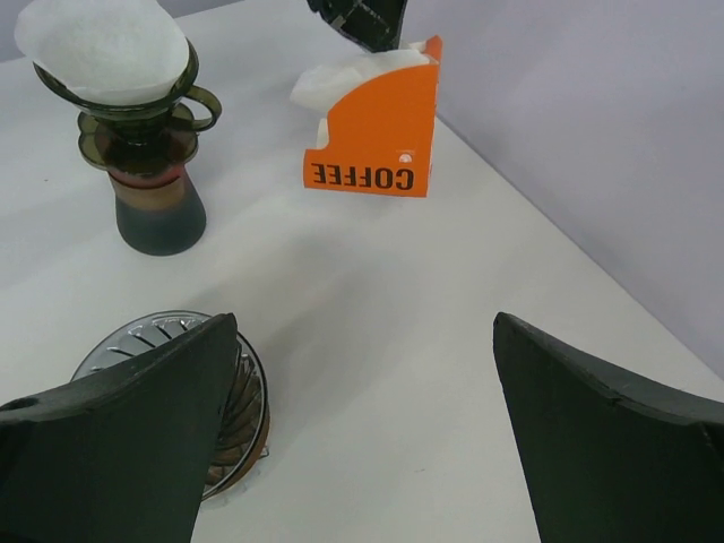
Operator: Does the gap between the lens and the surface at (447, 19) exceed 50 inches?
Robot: no
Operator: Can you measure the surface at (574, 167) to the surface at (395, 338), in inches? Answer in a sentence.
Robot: The estimated distance from the surface at (395, 338) to the surface at (574, 167) is 13.3 inches.
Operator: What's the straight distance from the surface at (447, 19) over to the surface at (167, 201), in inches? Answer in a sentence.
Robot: The straight-line distance between the surface at (447, 19) and the surface at (167, 201) is 18.2 inches.
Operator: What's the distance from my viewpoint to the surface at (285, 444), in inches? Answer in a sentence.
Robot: Looking through the camera, the surface at (285, 444) is about 16.1 inches away.
